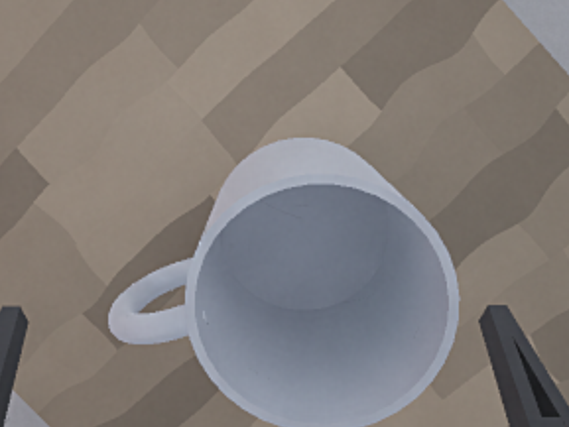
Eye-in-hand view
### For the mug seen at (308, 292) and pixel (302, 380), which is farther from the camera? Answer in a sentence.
Of the mug seen at (308, 292) and pixel (302, 380), the more remote from the camera is the mug seen at (308, 292).

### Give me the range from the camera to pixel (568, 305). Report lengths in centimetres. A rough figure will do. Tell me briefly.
Pixel (568, 305) sits 29 cm from the camera.

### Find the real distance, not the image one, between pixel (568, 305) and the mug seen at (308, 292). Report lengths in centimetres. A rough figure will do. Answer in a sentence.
A string stretched from pixel (568, 305) to the mug seen at (308, 292) would measure 12 cm.

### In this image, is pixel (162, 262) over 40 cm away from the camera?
nope

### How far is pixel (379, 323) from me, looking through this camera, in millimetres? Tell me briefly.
The camera sees pixel (379, 323) at a depth of 239 mm.

